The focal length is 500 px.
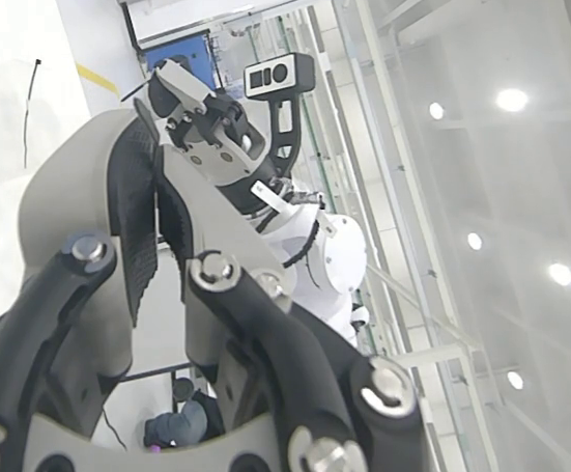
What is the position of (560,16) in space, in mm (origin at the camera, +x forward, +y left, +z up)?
(3408, -1733, 1434)

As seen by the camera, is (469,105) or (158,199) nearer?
(158,199)

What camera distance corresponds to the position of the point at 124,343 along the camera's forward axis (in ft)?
0.31

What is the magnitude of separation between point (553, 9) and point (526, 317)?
2.54 metres

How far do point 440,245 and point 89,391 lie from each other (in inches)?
218.65

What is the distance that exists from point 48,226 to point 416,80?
523.5 centimetres

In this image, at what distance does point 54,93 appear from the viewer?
540 mm

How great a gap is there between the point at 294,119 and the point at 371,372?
0.38 metres

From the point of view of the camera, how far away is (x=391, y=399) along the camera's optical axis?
8.2 cm

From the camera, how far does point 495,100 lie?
416.4 cm

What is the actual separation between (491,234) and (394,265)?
1.27 metres

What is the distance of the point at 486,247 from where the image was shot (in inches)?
193.82

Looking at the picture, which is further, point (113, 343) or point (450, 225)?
point (450, 225)

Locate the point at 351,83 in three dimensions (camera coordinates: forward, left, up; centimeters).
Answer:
(535.2, -72.3, 165.6)

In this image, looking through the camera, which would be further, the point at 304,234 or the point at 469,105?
the point at 469,105

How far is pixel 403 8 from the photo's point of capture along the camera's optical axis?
14.709 ft

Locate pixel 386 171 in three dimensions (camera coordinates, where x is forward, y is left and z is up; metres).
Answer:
(5.471, -1.026, 0.704)

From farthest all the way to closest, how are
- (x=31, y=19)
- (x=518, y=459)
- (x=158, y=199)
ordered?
(x=518, y=459) → (x=31, y=19) → (x=158, y=199)

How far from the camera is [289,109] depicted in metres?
0.44

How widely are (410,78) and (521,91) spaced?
123.3cm

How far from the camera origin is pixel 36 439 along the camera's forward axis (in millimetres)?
63

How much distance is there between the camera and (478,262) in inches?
200.03

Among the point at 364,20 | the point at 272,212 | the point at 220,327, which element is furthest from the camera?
the point at 364,20
